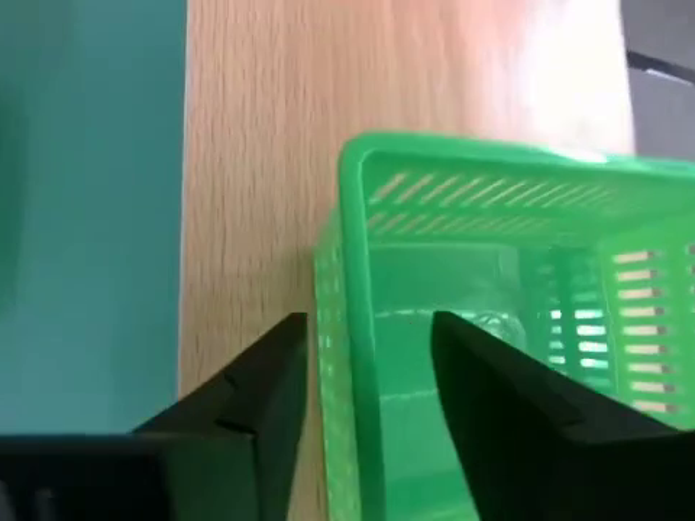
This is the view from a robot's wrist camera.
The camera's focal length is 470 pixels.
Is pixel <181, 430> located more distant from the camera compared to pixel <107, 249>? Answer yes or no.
no
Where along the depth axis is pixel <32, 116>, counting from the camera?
24.4cm
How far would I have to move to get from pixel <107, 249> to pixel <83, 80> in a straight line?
9.5cm
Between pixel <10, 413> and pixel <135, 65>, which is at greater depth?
pixel <135, 65>
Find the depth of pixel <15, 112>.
24.1cm
